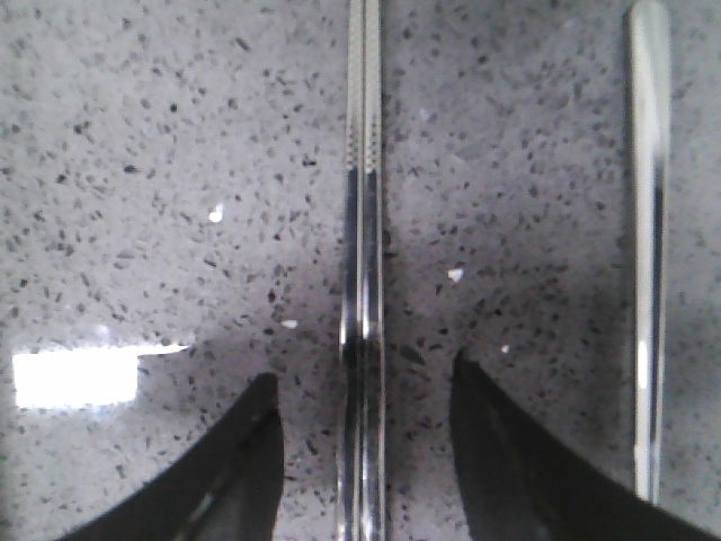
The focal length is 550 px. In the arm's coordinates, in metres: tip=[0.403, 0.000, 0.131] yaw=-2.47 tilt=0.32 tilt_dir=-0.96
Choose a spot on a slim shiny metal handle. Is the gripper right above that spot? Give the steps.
Slim shiny metal handle: at (649, 34)
Going straight down, the gripper lands at: (368, 386)
Gap right in the picture ≈ 0.067 m
Gap up in the picture ≈ 0.082 m
Picture right, in the arm's axes = (cos(yaw), sin(yaw)) = (cos(-2.47), sin(-2.47)) = (-0.783, -0.622)
Picture up, in the arm's axes = (-sin(yaw), cos(yaw)) = (0.622, -0.783)
Move = gap right · picture right + gap up · picture up = 0.067 · (-0.783, -0.622) + 0.082 · (0.622, -0.783) = (-0.001, -0.106) m
New position = tip + move = (0.403, 0.000) + (-0.001, -0.106) = (0.402, -0.106) m
Distance to move = √((-0.001)² + (-0.106)²) = 0.106 m
Lined up (within 0.02 m)? 0.106 ≥ 0.02, so no
